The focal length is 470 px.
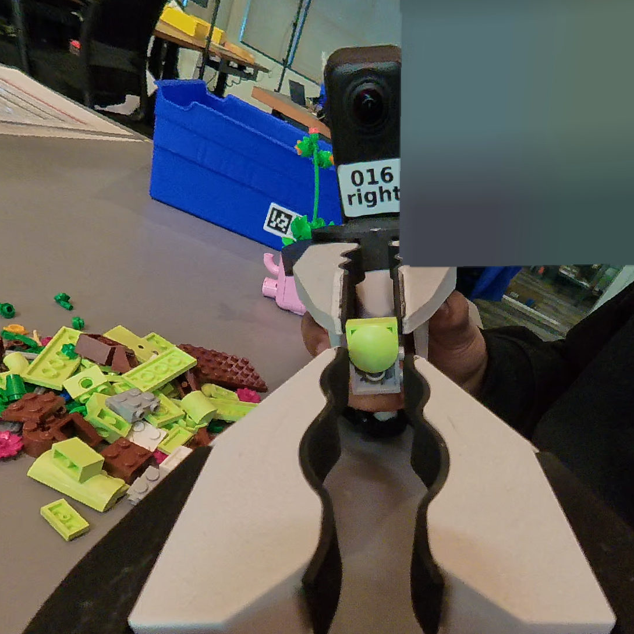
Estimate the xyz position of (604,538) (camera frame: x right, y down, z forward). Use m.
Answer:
(0.046, 0.036, 0.065)

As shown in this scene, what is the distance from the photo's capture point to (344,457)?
272 millimetres

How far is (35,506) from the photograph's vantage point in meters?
0.183

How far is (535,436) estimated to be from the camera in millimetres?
273

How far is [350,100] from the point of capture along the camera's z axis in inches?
10.39

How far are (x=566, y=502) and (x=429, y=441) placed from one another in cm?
3.1

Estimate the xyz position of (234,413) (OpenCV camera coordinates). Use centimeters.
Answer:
(-4.4, 5.6, 25.9)

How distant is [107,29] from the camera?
84.77 inches

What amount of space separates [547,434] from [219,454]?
9.52 inches

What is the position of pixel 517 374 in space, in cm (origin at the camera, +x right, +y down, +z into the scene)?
(14.9, 4.5, 32.9)

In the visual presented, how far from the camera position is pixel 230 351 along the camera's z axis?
0.331 meters

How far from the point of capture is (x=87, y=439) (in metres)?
0.209

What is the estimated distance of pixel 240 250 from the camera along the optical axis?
512 millimetres

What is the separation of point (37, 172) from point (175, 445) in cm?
35.7

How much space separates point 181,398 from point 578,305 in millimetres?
4990

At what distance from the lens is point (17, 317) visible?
0.283 meters
